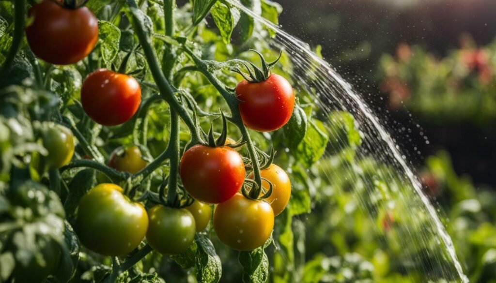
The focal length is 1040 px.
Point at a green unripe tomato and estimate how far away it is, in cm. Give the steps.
Location: (110, 221)
Opposite edges: (83, 196), (137, 245)
Apparent size = sqrt((137 - 83)^2 + (245 - 196)^2) = 73 px
True size: about 6.4 cm
Depth = focal length * true size / apparent size = 1040 * 6.4 / 73 = 91.2 cm
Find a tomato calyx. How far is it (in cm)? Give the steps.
Location: (256, 70)
Opposite edges: (233, 71), (280, 58)
Apparent size = sqrt((280 - 233)^2 + (71 - 58)^2) = 49 px
True size: about 4.7 cm
Depth = focal length * true size / apparent size = 1040 * 4.7 / 49 = 99.8 cm
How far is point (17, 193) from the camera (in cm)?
77.3
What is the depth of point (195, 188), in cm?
93.5
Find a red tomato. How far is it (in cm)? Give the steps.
Location: (211, 173)
Opposite edges: (179, 168), (244, 177)
Apparent size = sqrt((244 - 179)^2 + (177 - 168)^2) = 66 px
True size: about 5.9 cm
Depth = focal length * true size / apparent size = 1040 * 5.9 / 66 = 93.0 cm
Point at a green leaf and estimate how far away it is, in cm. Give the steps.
Location: (312, 143)
Opposite edges: (304, 165), (321, 121)
Apparent size = sqrt((321 - 304)^2 + (165 - 121)^2) = 47 px
True size: about 5.8 cm
Depth = focal length * true size / apparent size = 1040 * 5.8 / 47 = 128.3 cm
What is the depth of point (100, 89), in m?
0.943
